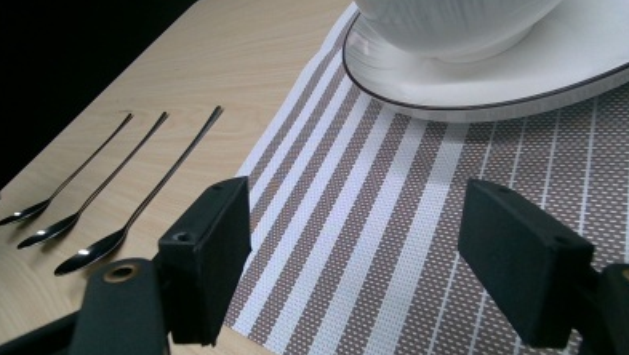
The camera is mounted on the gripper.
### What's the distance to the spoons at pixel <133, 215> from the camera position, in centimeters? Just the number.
28.7

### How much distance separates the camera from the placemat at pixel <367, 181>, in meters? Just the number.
0.186

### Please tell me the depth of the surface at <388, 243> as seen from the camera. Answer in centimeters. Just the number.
15.7

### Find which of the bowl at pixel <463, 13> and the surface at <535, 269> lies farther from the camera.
bowl at pixel <463, 13>

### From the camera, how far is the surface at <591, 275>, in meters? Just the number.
0.064

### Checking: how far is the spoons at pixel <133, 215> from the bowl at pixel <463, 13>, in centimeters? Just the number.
27.4

